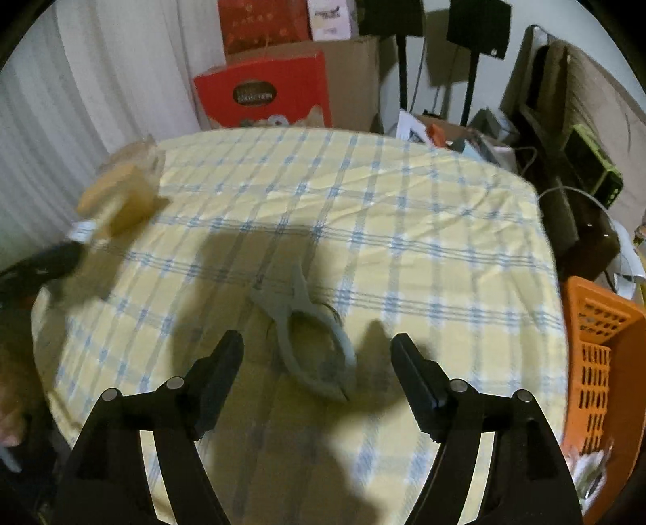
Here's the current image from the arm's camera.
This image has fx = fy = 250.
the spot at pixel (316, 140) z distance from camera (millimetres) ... 253
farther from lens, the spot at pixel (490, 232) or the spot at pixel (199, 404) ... spot at pixel (490, 232)
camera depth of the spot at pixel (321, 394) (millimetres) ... 119
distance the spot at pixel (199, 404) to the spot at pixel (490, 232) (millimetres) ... 213
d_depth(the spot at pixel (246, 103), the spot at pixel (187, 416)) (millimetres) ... 428
